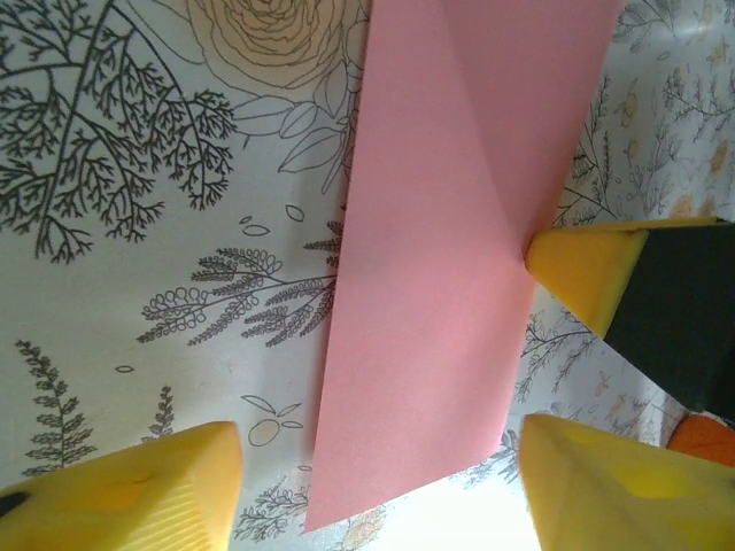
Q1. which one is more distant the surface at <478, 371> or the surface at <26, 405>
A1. surface at <478, 371>

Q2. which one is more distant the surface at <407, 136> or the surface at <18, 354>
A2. surface at <407, 136>

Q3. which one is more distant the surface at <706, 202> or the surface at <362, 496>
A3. surface at <706, 202>

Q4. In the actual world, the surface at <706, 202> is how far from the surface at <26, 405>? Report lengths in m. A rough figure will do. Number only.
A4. 0.34

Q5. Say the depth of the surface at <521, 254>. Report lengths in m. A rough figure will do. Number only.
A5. 0.17

